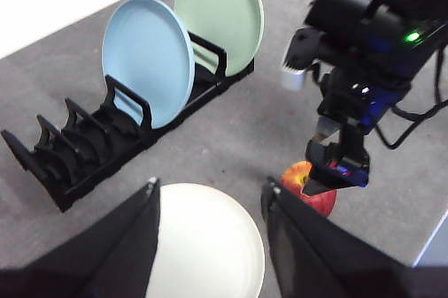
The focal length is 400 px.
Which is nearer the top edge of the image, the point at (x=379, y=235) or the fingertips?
The fingertips

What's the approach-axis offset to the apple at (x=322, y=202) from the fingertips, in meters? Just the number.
0.292

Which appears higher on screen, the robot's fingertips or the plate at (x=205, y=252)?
The robot's fingertips

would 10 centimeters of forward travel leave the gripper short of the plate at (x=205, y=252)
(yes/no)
Yes

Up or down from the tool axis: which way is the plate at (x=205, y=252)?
down

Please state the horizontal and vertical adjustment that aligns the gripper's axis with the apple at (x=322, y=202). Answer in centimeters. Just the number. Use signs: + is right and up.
(13.0, -19.6)

